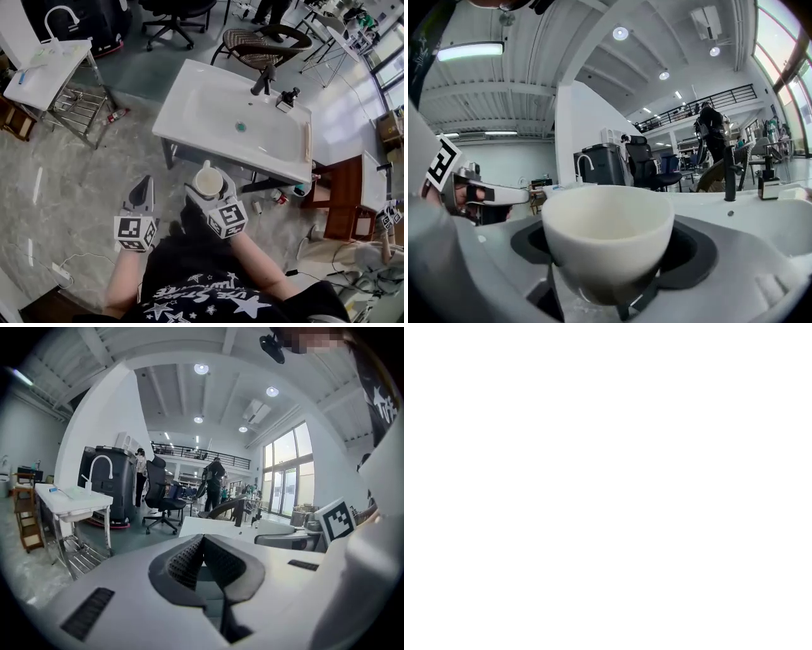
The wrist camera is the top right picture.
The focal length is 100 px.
Operator: By how much does the camera's distance to the spot at pixel column 606, row 133 exceed its distance to the spot at pixel column 536, row 92? Give it in m.
Robot: 1.32 meters
Operator: How far are the spot at pixel column 606, row 133 and the spot at pixel column 575, row 73 from each other? Give it in m.
Robot: 1.80 meters
Operator: Am I right that the spot at pixel column 589, row 125 is closer to the camera than the spot at pixel column 646, row 90, or not? True or false?
Robot: true
Operator: How far into the scene is the spot at pixel column 575, row 73, counting from the camera? Give it in m.
Robot: 1.39 meters
